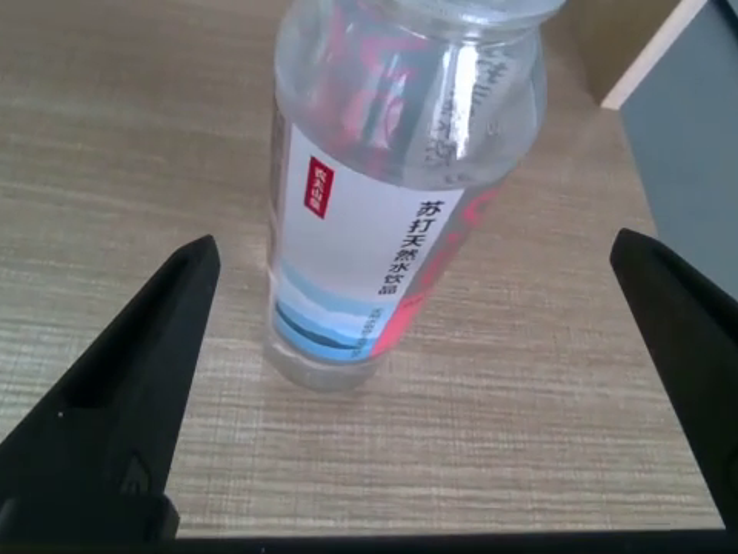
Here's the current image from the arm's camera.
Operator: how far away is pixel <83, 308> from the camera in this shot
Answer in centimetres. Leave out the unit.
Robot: 22.3
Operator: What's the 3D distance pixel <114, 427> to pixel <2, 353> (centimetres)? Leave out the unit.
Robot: 17.9
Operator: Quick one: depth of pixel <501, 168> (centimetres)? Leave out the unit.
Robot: 10.4
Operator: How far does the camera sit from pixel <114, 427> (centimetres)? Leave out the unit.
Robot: 7.1
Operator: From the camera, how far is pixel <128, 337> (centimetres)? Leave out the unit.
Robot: 8.7
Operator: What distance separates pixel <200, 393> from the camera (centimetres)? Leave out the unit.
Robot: 21.8
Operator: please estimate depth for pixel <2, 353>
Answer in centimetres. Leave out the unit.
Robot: 20.8
